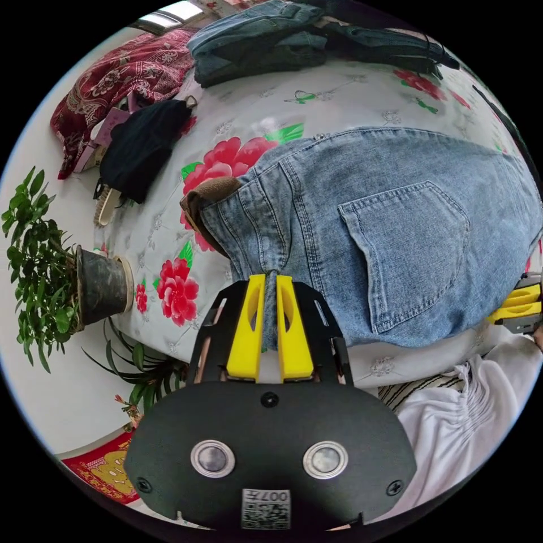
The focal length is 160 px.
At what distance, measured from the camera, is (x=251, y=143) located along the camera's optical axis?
0.201 meters

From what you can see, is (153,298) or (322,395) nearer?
(322,395)

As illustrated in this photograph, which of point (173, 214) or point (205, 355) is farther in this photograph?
point (173, 214)

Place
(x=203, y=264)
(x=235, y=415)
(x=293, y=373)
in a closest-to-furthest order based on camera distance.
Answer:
(x=235, y=415), (x=293, y=373), (x=203, y=264)

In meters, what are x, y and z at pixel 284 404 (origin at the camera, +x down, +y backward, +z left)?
(0.044, -0.044, -0.003)

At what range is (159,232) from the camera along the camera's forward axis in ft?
0.911

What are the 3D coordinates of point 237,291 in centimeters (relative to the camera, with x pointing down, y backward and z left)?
(0.9, -10.4, 2.5)

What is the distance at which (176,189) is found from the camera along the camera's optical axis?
0.256m

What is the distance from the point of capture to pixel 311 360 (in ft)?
0.215

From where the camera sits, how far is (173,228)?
26.2 centimetres

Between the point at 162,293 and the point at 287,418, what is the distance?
0.340 meters

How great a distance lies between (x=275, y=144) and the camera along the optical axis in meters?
0.190

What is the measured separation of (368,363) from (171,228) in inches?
15.58

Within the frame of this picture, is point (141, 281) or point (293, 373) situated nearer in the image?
point (293, 373)

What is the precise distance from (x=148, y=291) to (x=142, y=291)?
34mm

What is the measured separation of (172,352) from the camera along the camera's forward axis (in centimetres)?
28.2

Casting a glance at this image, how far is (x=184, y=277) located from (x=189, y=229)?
0.085 meters

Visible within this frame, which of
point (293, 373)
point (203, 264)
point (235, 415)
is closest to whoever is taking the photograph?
point (235, 415)

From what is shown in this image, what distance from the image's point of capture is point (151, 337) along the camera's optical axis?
31.2 centimetres

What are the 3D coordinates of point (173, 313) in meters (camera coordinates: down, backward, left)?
(0.069, -0.268, 0.196)

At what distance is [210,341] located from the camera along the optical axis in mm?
71

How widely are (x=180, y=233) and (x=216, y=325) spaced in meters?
0.249

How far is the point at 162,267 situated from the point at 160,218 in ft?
0.354
